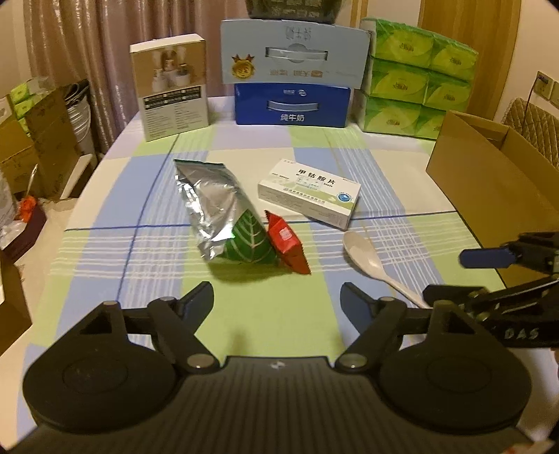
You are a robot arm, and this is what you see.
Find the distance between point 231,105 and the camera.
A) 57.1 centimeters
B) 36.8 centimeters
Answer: A
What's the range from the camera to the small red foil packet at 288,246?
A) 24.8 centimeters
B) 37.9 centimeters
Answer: A
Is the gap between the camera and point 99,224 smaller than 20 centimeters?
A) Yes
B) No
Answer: B
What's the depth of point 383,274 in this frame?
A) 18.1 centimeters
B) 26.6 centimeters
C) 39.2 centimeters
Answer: B
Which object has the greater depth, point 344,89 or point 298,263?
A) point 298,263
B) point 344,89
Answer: B
